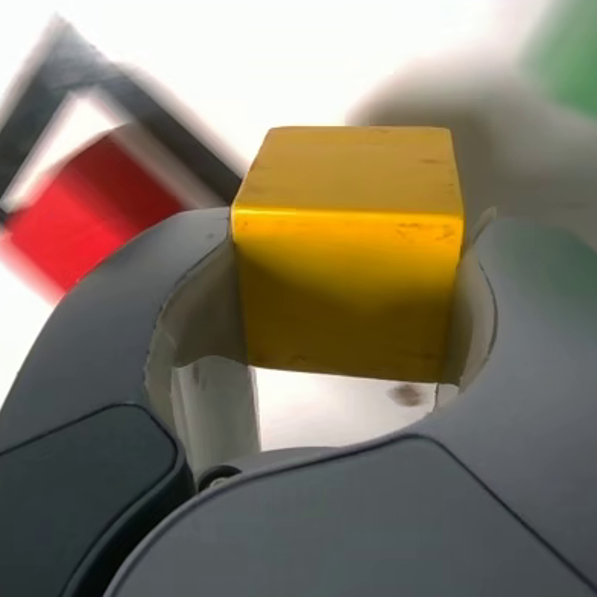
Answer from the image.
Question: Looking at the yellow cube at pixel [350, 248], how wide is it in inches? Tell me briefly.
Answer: About 1.5 inches, judging by the image.

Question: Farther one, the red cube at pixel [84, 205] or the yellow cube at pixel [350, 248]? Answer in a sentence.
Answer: The red cube is the more distant one.

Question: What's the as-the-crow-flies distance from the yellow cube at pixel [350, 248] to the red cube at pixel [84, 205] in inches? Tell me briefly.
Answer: Roughly 4.0 inches in a straight line.

